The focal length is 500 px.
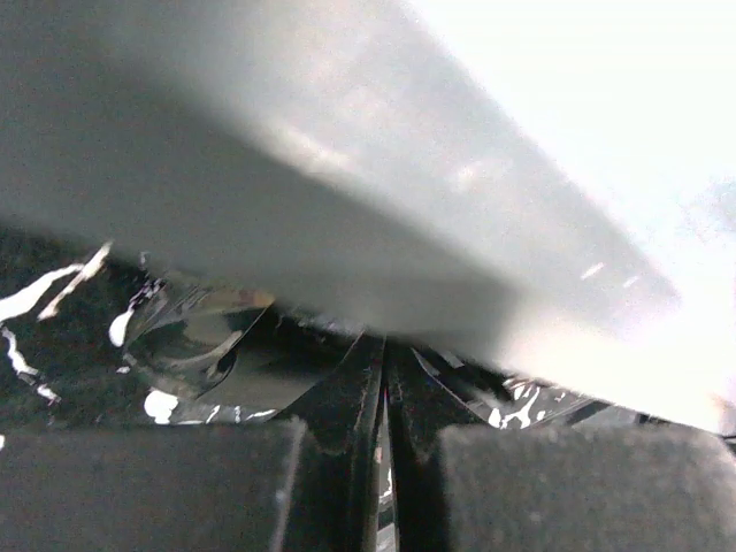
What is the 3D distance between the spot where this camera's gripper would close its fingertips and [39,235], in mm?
90

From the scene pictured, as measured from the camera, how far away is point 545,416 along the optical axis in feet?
0.957

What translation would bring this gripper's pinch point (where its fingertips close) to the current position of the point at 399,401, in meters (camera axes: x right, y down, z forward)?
(0.001, 0.004, -0.059)

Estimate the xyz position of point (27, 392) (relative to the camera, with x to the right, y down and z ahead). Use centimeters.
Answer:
(-8.2, 2.8, 12.3)

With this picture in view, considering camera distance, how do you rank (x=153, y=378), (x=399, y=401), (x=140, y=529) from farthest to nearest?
(x=153, y=378) → (x=399, y=401) → (x=140, y=529)

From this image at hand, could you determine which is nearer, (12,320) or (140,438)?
(140,438)

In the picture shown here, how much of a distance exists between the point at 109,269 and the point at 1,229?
0.023m

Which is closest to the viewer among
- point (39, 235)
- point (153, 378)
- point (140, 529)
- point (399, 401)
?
point (140, 529)

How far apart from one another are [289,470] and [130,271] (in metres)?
0.106

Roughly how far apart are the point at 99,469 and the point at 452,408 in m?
0.064

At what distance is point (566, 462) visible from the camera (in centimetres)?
3.1

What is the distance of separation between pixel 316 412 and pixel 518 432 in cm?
5.6

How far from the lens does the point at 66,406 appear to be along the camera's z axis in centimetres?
12.9

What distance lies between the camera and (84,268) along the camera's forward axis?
118 millimetres

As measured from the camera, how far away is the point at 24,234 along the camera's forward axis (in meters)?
0.109

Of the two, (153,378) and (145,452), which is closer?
(145,452)

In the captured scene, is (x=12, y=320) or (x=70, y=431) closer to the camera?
(x=70, y=431)

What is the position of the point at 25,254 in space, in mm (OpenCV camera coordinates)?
(-74, -5, 111)

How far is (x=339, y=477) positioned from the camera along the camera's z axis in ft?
0.148

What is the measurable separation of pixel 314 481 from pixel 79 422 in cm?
11.7

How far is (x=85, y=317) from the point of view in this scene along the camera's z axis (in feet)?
0.404

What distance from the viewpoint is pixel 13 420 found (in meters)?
0.123

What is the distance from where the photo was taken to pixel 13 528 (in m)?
0.030

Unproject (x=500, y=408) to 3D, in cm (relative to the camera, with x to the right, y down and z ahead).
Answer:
(7.0, 7.0, 25.9)

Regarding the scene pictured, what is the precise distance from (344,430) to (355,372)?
1.23 inches
